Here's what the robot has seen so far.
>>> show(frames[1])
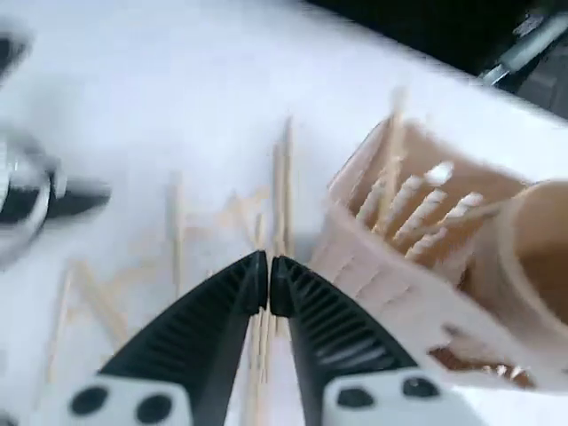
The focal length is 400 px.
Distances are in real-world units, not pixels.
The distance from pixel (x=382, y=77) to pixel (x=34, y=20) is 0.423 meters.
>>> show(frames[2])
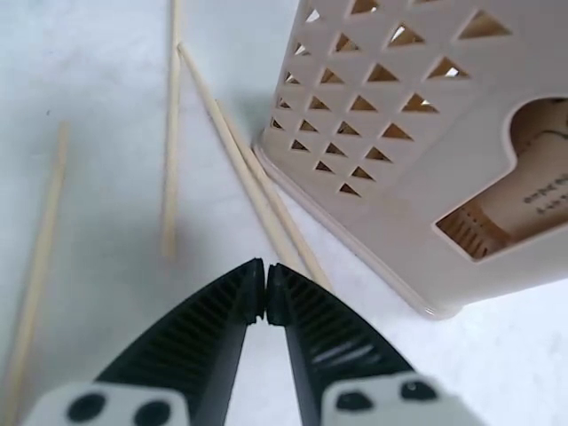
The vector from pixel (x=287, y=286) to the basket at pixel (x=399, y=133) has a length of 0.075 meters.
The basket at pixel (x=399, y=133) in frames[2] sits 0.154 meters from the camera.
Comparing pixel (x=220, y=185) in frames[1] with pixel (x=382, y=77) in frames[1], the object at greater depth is pixel (x=382, y=77) in frames[1].
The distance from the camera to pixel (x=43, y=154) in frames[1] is 0.389 meters.
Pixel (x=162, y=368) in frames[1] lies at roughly 0.085 meters from the camera.
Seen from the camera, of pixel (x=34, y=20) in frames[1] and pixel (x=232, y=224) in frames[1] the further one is pixel (x=34, y=20) in frames[1].
